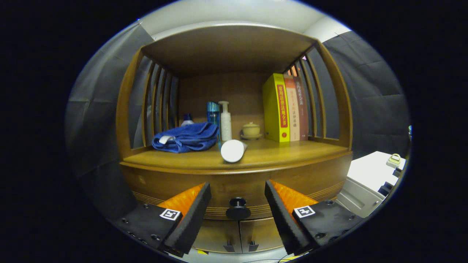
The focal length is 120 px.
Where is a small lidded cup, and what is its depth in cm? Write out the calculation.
Position in the image: (251, 129)
Edges: (241, 131), (260, 130)
Span in the image = √((260 - 241)² + (131 - 130)²) = 19 px
True span ≈ 7.7 cm
Distance from the camera = focal length · true span / span in the image = 120 · 7.7 / 19 = 48.6 cm
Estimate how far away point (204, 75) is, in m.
0.517
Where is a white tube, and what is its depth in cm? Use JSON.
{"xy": [233, 150], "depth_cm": 20.0}
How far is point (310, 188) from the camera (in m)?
0.186
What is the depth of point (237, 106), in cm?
53.9
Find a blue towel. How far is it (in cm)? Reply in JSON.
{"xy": [186, 138], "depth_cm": 28.8}
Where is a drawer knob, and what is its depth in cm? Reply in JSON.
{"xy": [238, 208], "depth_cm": 13.8}
